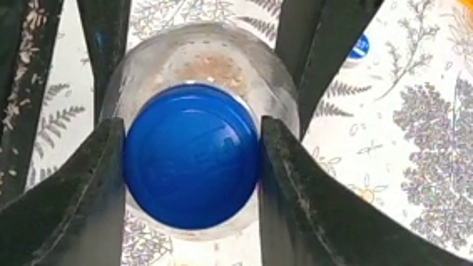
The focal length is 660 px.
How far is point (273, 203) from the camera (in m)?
0.095
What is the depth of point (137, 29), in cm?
47.5
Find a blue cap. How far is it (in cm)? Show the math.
Location: (191, 166)
Edge pixels: (187, 227), (198, 84)
Span in the image = sqrt((198 - 187)^2 + (227 - 84)^2) = 143 px
True span ≈ 3.0 cm
Depth = focal length * true span / span in the image = 660 * 3.0 / 143 = 13.8 cm
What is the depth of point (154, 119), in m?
0.137
